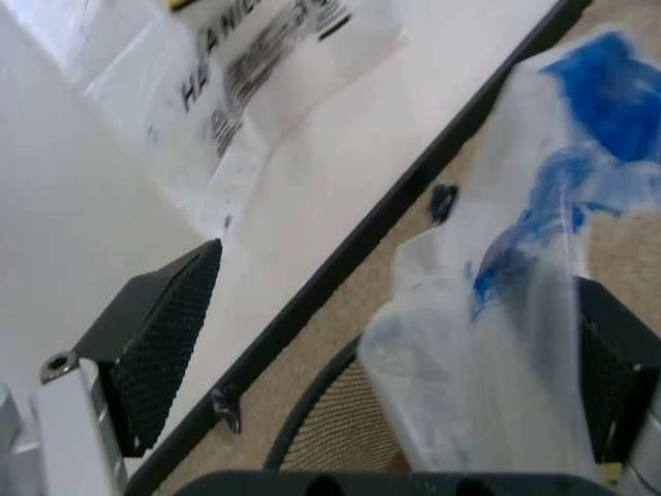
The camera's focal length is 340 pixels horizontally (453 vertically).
Prompt: I'd like the distance from the camera to the spot at pixel (241, 177).
Response: The depth of the spot at pixel (241, 177) is 0.365 metres.

Prompt: Straight-line distance, the spot at pixel (168, 144) to the spot at pixel (442, 89)?
Response: The distance from the spot at pixel (168, 144) to the spot at pixel (442, 89) is 0.384 metres.

Prompt: am i right that the spot at pixel (138, 268) is further from camera than the spot at pixel (168, 144)
Reply YES or NO.
Response: YES

Prompt: What's the z-distance of the spot at pixel (442, 89) from the camera?
Response: The distance between the lens and the spot at pixel (442, 89) is 0.493 metres.

Prompt: Any idea how far the spot at pixel (107, 42) is from the spot at pixel (138, 268)?
Response: As the crow flies, the spot at pixel (107, 42) to the spot at pixel (138, 268) is 0.199 metres.

Prompt: The spot at pixel (241, 177) and the spot at pixel (104, 288): distance?
Response: The vector from the spot at pixel (241, 177) to the spot at pixel (104, 288) has a length of 0.181 metres.

Prompt: From the camera's point of view, is the spot at pixel (107, 42) or the spot at pixel (104, 288) farther away?
Response: Between the spot at pixel (104, 288) and the spot at pixel (107, 42), the more distant from the lens is the spot at pixel (104, 288).

Prompt: Compute the depth of the spot at pixel (394, 72) in camera coordinates.
Response: Relative to the camera, the spot at pixel (394, 72) sits at a depth of 0.439 metres.

